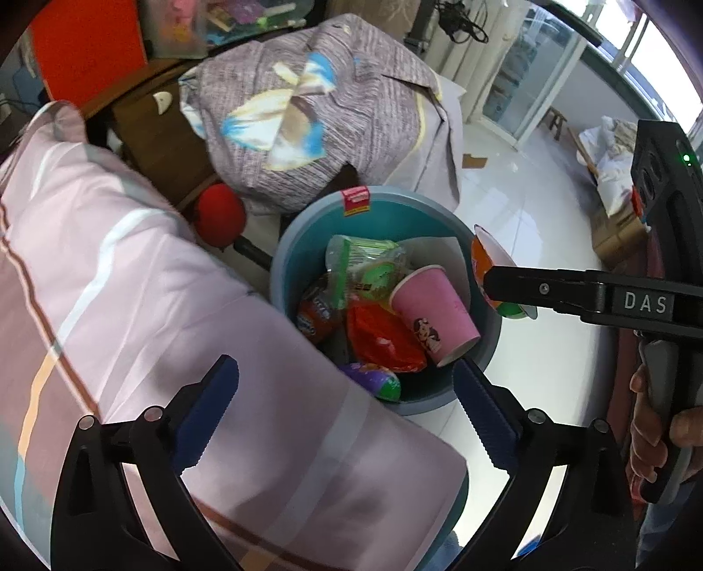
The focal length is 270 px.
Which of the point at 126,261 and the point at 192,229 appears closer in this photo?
the point at 126,261

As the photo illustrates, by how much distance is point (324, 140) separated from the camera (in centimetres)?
24.9

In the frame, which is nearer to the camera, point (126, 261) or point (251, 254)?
point (126, 261)

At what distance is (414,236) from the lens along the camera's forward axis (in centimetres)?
32.8

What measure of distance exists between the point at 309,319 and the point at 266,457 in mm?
205

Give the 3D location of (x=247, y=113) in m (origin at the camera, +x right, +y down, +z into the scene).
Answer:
(-0.114, -0.203, 0.257)

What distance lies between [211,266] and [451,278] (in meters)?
0.241

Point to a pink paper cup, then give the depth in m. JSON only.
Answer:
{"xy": [433, 314], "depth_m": 0.244}

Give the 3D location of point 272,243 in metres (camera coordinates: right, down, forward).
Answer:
(-0.201, -0.118, 0.740)

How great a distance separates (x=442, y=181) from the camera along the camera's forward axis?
0.538 metres

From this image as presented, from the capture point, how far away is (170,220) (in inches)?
6.46

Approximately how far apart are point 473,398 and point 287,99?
324 mm

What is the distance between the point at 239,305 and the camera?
0.155m

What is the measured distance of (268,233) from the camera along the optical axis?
0.753 meters

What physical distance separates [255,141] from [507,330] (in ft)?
2.734

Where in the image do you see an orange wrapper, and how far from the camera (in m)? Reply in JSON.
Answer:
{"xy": [382, 338], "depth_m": 0.246}

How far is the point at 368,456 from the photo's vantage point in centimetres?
12.5

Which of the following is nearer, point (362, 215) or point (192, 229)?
point (362, 215)

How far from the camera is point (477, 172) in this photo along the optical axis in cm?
103.4

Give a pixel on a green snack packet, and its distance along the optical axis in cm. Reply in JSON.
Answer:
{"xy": [364, 268], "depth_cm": 28.8}
